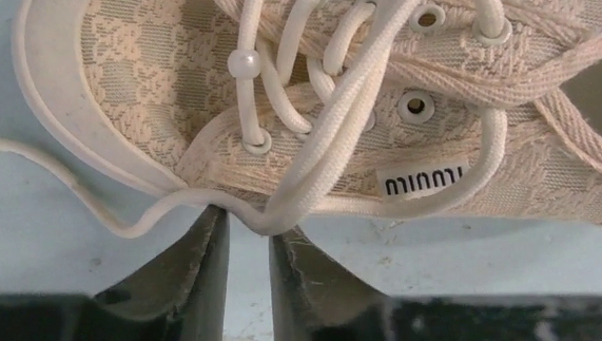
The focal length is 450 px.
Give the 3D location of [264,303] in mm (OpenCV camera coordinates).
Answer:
(-17, 59, 202)

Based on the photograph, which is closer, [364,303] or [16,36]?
[364,303]

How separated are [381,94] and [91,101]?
0.286ft

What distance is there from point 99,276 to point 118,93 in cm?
10.0

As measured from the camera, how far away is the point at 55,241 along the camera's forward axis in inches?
7.67

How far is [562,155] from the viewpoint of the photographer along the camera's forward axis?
0.401 ft

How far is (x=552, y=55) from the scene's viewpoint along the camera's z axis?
111 mm

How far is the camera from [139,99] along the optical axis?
0.456ft

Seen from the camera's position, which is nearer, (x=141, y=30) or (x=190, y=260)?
(x=190, y=260)

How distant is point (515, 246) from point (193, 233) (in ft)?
0.475

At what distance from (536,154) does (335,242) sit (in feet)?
0.307

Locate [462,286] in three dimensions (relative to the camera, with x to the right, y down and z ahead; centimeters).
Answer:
(6.8, 4.9, 20.1)

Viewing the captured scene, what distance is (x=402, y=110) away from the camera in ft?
0.405

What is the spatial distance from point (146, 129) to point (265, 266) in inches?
3.44

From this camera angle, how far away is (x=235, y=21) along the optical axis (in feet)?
0.442

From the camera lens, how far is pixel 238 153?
0.137 metres

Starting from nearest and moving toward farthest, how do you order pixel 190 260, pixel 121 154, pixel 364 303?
pixel 364 303
pixel 190 260
pixel 121 154

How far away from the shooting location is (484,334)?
0.034 metres

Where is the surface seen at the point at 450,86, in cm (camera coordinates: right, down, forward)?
(3.6, -2.0, 11.3)

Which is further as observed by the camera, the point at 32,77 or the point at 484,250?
the point at 484,250

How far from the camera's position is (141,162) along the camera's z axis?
14.0 centimetres

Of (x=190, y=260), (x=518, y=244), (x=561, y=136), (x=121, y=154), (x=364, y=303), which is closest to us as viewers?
(x=364, y=303)

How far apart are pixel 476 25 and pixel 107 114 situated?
0.107 metres
